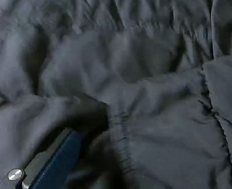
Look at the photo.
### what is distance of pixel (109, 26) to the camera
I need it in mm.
189 mm

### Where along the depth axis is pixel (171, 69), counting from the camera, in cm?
16.1 cm

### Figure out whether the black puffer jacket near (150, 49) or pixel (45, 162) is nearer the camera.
pixel (45, 162)

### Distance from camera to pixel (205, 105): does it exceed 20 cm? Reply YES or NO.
NO

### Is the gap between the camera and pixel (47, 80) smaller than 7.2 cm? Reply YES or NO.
NO

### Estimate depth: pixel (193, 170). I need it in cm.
9.6 cm

